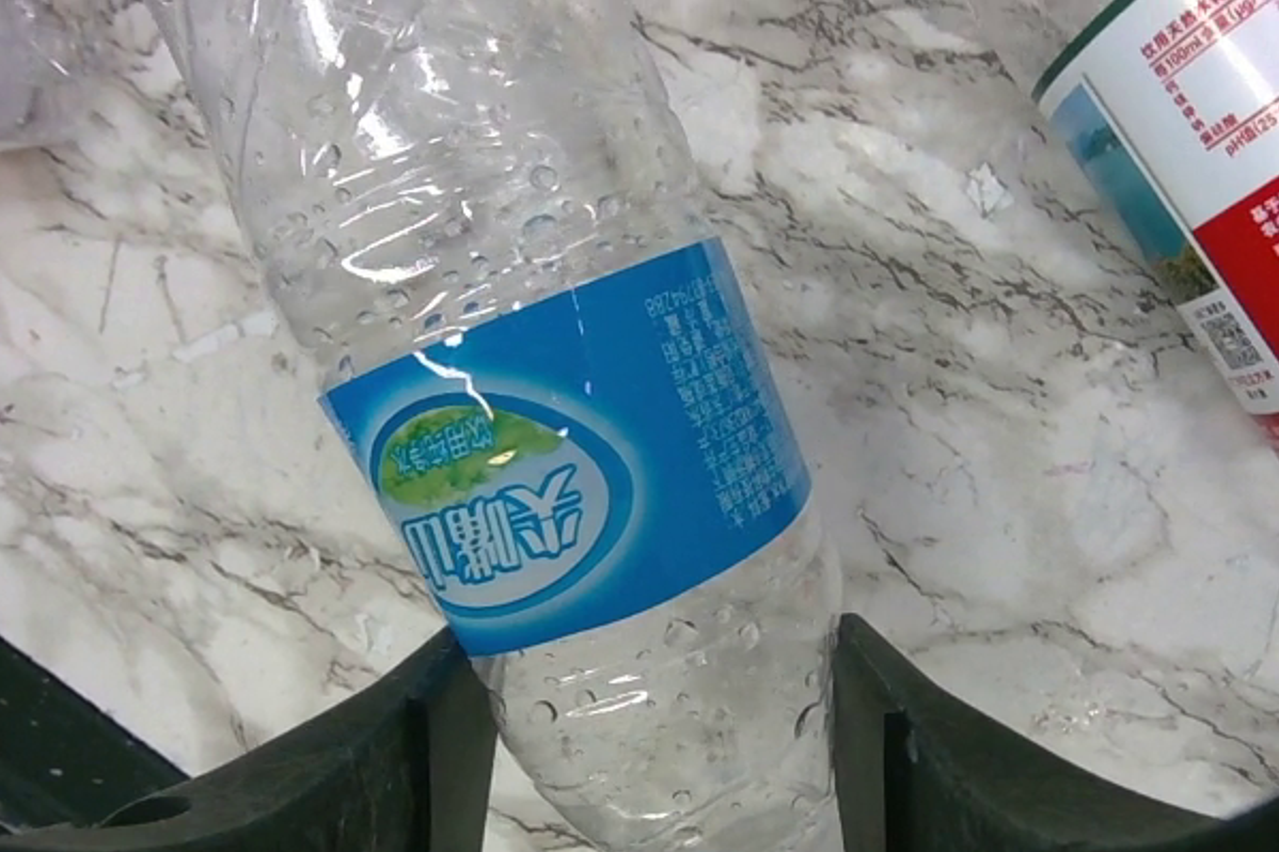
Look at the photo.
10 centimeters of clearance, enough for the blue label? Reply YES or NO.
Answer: YES.
